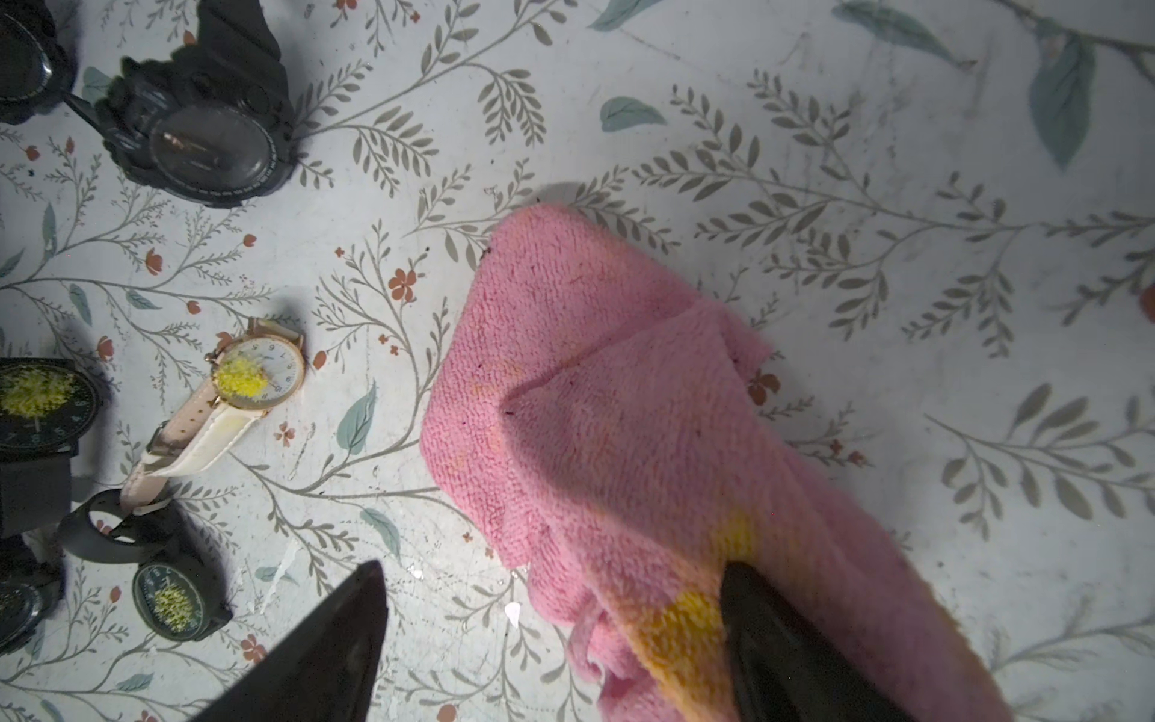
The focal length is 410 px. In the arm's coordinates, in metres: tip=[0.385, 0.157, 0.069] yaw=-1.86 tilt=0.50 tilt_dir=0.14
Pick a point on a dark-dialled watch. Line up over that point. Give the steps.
Dark-dialled watch: pixel (178, 590)
Where the gripper would land: (597, 495)
Error right in the image ≈ -0.193 m
Error up in the image ≈ -0.053 m
Image right, in the arm's axes = (cos(yaw), sin(yaw)) = (cos(-1.86), sin(-1.86)) = (-0.285, -0.958)
Image up, in the arm's axes = (-sin(yaw), cos(yaw)) = (0.958, -0.285)
Move = error right · image right + error up · image up = -0.193 · (-0.285, -0.958) + (-0.053) · (0.958, -0.285) = (0.004, 0.200) m
New position = tip + move = (0.385, 0.157) + (0.004, 0.200) = (0.389, 0.357) m
Distance to move = √(0.004² + 0.200²) = 0.200 m
Lined up to begin with (within 0.02 m)? 0.200 ≥ 0.02, so no
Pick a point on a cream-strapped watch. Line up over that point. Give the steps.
Cream-strapped watch: pixel (258, 367)
Where the gripper would land: (597, 495)
Error right in the image ≈ -0.138 m
Error up in the image ≈ 0.044 m
Image right, in the arm's axes = (cos(yaw), sin(yaw)) = (cos(-1.86), sin(-1.86)) = (-0.285, -0.958)
Image up, in the arm's axes = (-sin(yaw), cos(yaw)) = (0.958, -0.285)
Move = error right · image right + error up · image up = -0.138 · (-0.285, -0.958) + 0.044 · (0.958, -0.285) = (0.081, 0.120) m
New position = tip + move = (0.385, 0.157) + (0.081, 0.120) = (0.466, 0.277) m
Distance to move = √(0.081² + 0.120²) = 0.145 m
Lined up to begin with (within 0.02 m)? 0.145 ≥ 0.02, so no
